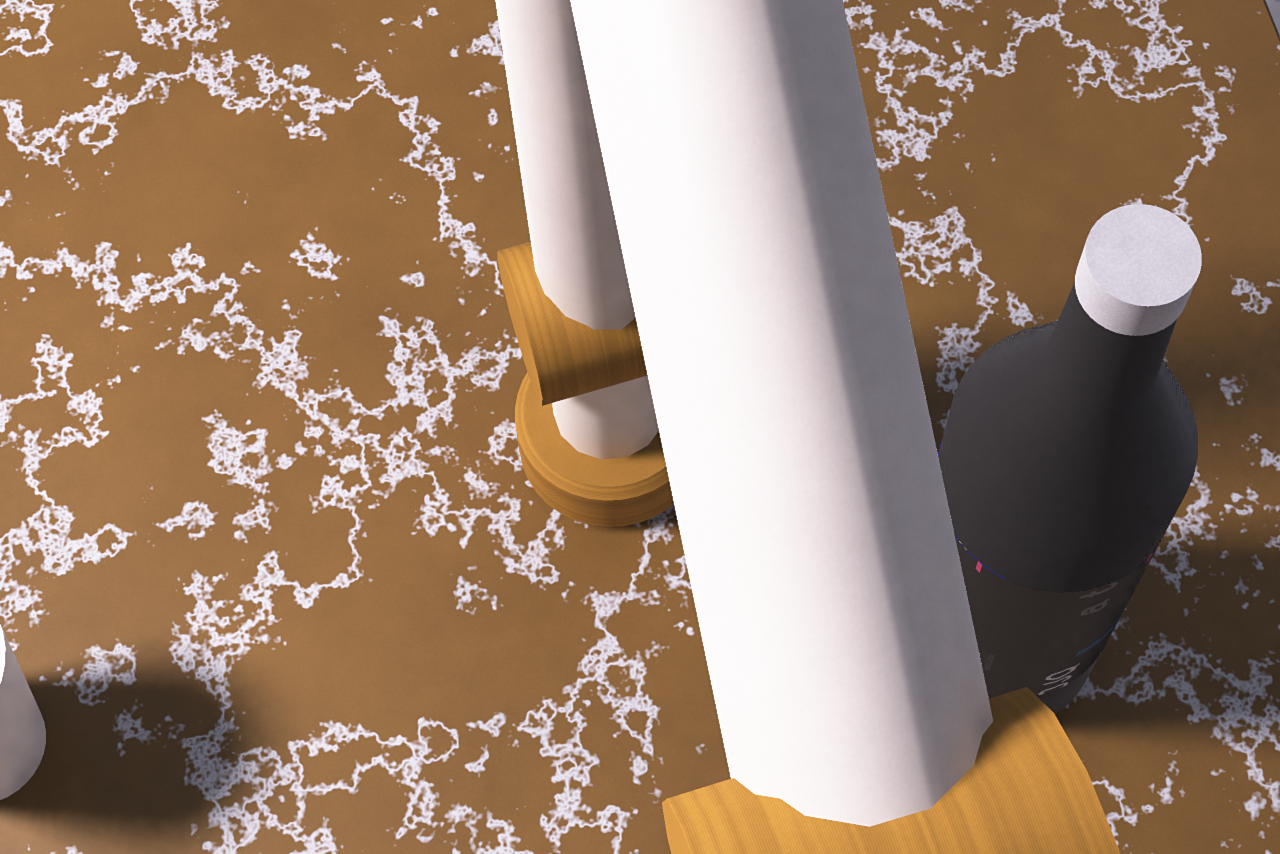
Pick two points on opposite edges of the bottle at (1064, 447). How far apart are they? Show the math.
True span ≈ 7.5 cm
Endpoints: (956, 390), (1178, 507)
Span in pixels = √((1178 − 956)² + (507 − 390)²) = 251 px
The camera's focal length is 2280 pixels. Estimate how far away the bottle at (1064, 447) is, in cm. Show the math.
Depth = focal length × true span ÷ span in pixels = 2280 × 7.5 ÷ 251 = 68.1 cm
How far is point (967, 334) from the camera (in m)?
0.917
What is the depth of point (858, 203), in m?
0.346
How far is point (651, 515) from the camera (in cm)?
88.0
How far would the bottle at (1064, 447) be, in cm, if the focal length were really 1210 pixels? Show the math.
Depth = focal length × true span ÷ span in pixels = 1210 × 7.5 ÷ 251 = 36.2 cm
